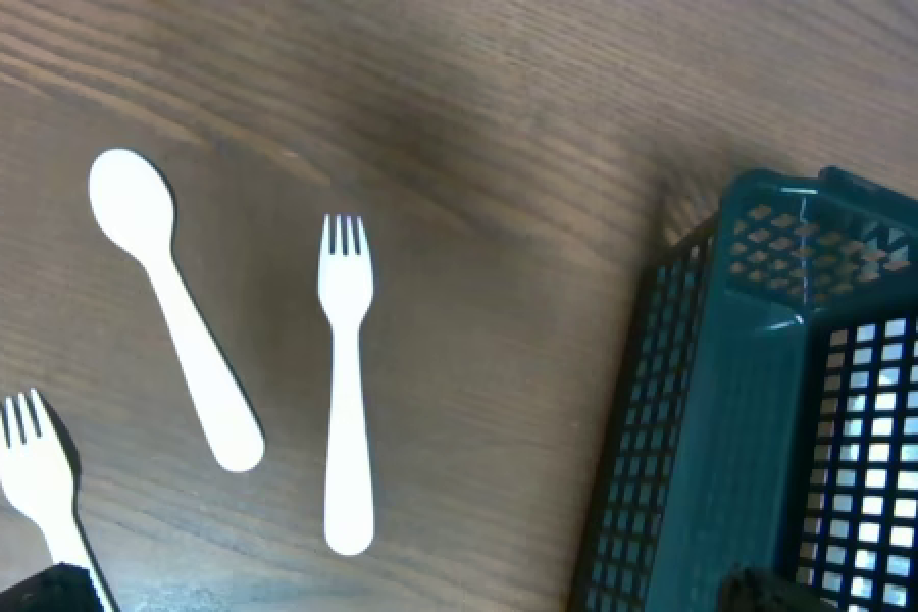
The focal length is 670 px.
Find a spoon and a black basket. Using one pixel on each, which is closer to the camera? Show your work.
Spoon: at (131, 194), depth: about 30.6 cm
Black basket: at (788, 447), depth: about 34.8 cm
Compare the depths: 30.6 < 34.8
Closer to the camera: spoon
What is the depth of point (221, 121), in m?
0.319
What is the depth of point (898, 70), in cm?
40.4
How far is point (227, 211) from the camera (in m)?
0.313
